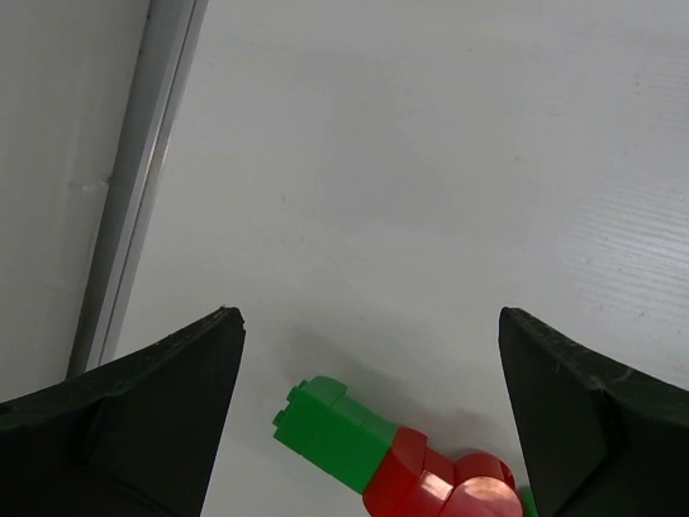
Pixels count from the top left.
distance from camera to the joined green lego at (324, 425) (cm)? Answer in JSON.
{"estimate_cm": 26.9}
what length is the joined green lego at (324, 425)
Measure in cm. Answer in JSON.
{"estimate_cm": 6.1}
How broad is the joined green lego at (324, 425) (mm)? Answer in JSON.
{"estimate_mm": 40}
